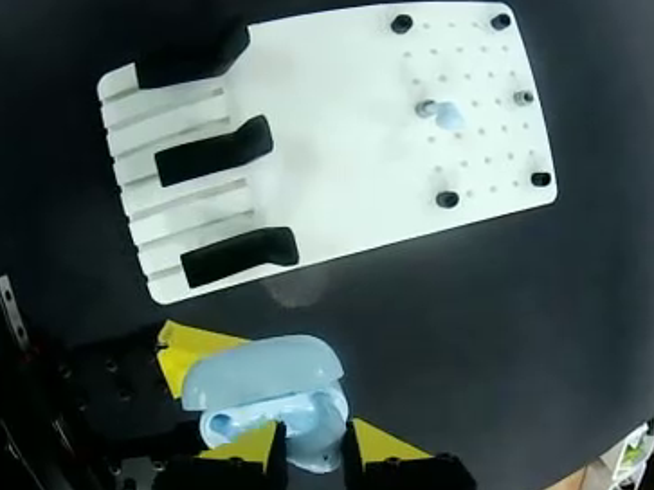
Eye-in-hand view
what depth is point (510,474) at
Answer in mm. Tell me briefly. Roughly 299 mm.
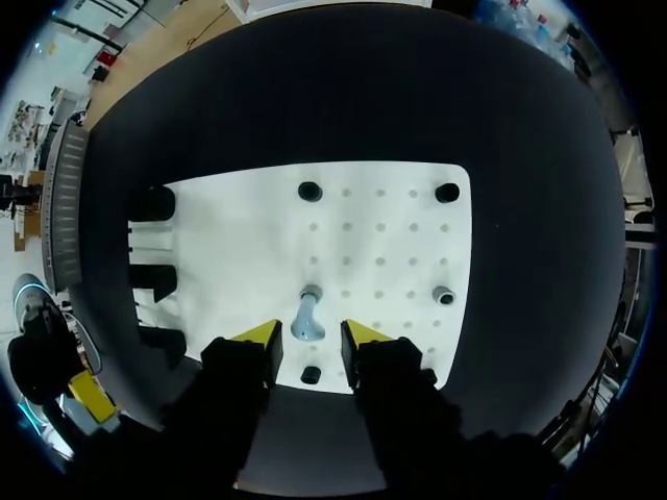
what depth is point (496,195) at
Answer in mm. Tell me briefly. Roughly 108 mm.
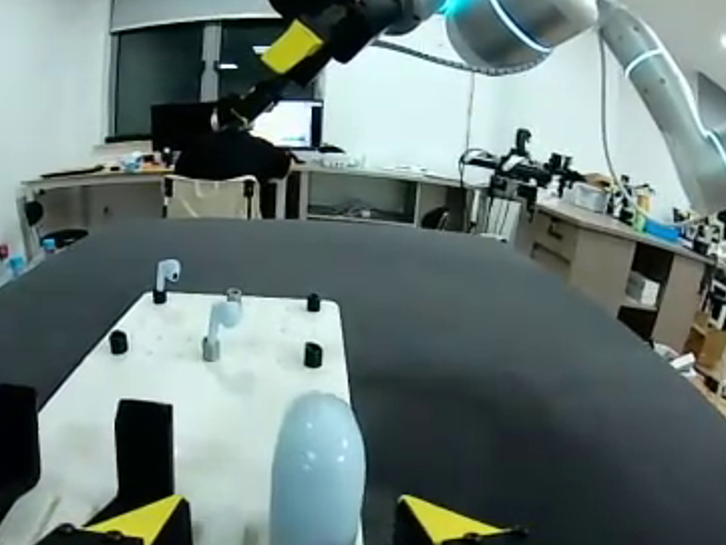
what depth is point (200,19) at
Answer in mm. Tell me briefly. Roughly 2490 mm.
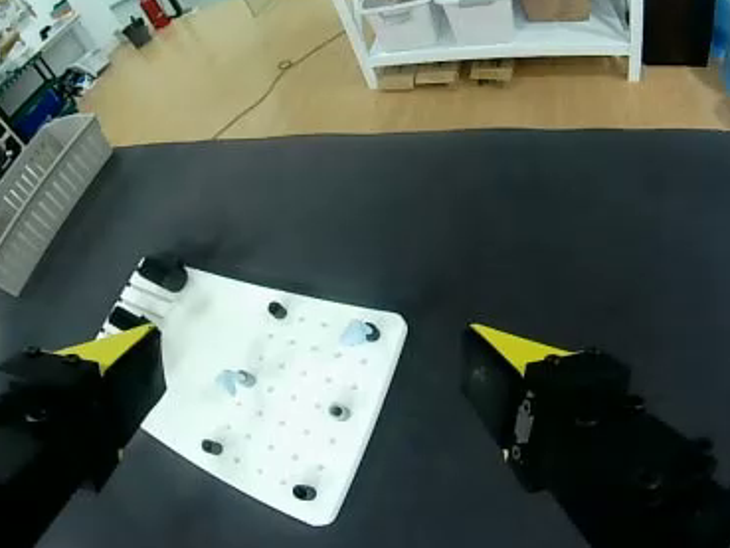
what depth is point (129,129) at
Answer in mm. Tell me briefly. Roughly 2317 mm.
